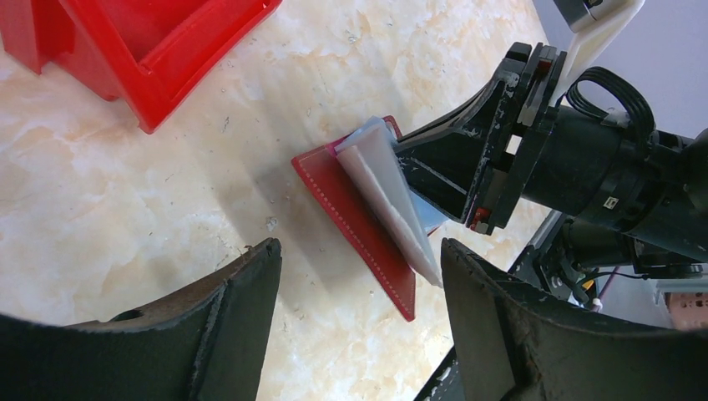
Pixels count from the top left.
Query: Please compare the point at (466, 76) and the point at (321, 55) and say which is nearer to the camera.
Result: point at (321, 55)
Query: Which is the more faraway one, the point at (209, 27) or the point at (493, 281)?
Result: point at (209, 27)
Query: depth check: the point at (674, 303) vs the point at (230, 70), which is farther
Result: point at (674, 303)
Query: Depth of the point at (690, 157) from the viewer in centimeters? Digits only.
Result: 16.2
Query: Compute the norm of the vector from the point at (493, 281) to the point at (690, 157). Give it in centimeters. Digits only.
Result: 13.6
